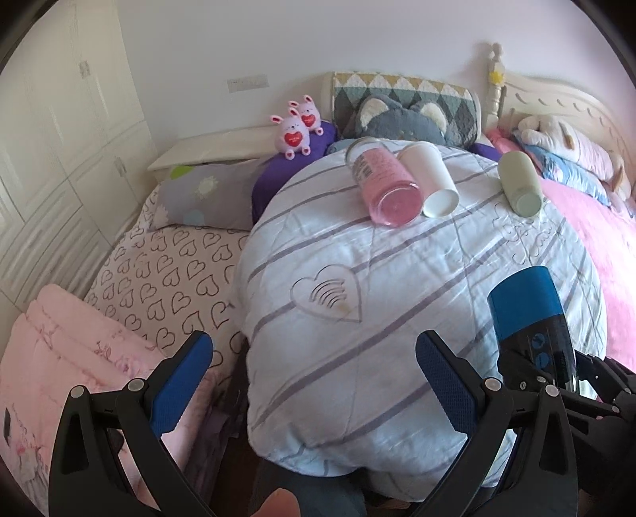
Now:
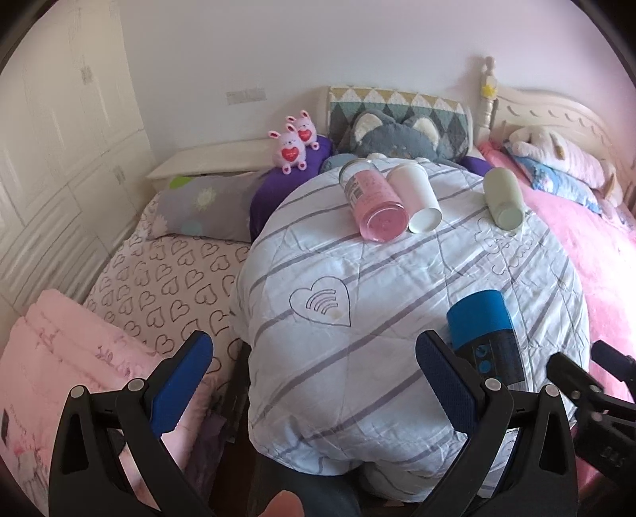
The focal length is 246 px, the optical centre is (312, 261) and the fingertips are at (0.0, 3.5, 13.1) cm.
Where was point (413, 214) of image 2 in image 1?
[427, 196]
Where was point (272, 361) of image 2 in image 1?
[272, 361]
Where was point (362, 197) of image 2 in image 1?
[372, 176]
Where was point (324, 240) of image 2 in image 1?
[329, 224]
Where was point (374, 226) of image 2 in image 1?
[385, 208]
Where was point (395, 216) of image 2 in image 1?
[408, 197]
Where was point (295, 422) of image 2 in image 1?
[297, 430]
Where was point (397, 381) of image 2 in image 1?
[415, 384]
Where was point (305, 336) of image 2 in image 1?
[309, 333]
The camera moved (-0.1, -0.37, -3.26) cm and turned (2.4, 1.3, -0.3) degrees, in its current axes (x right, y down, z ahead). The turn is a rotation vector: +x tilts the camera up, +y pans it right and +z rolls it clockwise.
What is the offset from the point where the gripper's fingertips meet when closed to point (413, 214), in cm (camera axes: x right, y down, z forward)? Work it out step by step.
Same point in image 1: (427, 196)
Lens distortion: too large to triangulate
Estimated depth ≈ 30.0 cm
Right of the camera ≈ 13.3 cm
Down from the camera ≈ -6.3 cm
From the fingertips = (right, down, depth) − fingertips = (13.3, -6.3, 30.0) − (0.0, 3.5, 13.1) = (13.3, -9.8, 16.9) cm
Between the fingers? no
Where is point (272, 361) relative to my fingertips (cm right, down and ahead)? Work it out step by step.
Same point in image 1: (272, 361)
Lens distortion: small
Corrected for the turn = (272, 361) rotated by (-2.4, -1.3, 0.3) degrees = (265, 373)
Parallax in y = 373 − 361 = 12 px
Pixels from centre = 373 − 261 = 112 px
Depth = (focal length × move down − pixels from centre × move ahead) ÷ parallax = (246 × (-0.37) − 112 × (-3.26)) ÷ 12 = (-91.02 − (-365.12)) ÷ 12 = 274.1 ÷ 12 = 22.8 cm
Right of the camera ≈ -4.0 cm
Down from the camera ≈ 9.9 cm
From the fingertips = (right, down, depth) − fingertips = (-4.0, 9.9, 22.8) − (0.0, 3.5, 13.1) = (-4.0, 6.4, 9.7) cm
Between the fingers? no
